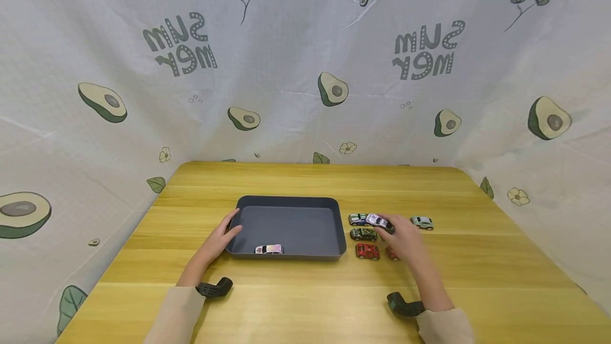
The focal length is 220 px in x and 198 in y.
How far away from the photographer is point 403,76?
581 millimetres

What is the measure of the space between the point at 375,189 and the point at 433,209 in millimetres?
163

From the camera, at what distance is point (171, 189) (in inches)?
26.16

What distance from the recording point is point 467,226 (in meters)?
0.576

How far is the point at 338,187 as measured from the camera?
678mm

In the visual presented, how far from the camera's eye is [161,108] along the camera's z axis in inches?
22.64

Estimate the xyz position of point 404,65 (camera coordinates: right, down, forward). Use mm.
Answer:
(275, -300, 564)

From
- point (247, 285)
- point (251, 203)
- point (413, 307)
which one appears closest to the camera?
point (413, 307)

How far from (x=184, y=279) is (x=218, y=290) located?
6.9cm

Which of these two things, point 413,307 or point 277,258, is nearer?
point 413,307

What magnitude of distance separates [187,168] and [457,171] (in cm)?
91.9

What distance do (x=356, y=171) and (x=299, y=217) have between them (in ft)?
0.937

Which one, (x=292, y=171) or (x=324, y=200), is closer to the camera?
(x=324, y=200)

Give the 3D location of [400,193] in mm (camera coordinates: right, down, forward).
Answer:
(317, 72, 677)

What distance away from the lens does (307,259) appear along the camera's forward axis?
1.655 ft

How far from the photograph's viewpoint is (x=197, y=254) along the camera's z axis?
1.482ft

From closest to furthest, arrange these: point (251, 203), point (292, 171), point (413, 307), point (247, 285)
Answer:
point (413, 307) → point (247, 285) → point (251, 203) → point (292, 171)

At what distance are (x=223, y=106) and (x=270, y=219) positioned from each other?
0.372m

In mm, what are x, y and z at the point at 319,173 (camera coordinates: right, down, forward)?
(76, 5, 731)

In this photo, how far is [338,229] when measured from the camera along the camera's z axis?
0.566 m

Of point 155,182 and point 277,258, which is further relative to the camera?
point 155,182

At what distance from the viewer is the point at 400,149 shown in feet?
2.451

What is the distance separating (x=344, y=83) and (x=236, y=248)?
0.534 m
